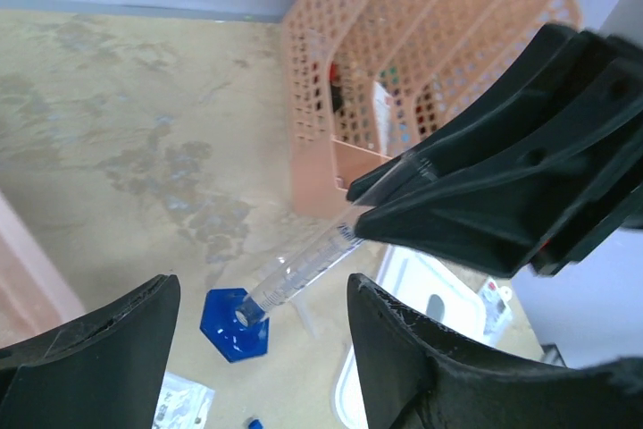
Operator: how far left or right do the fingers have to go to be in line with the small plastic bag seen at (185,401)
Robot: 82mm left
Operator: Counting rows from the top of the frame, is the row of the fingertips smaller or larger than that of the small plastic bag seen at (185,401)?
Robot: Smaller
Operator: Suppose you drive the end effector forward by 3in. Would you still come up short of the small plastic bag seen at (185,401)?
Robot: No
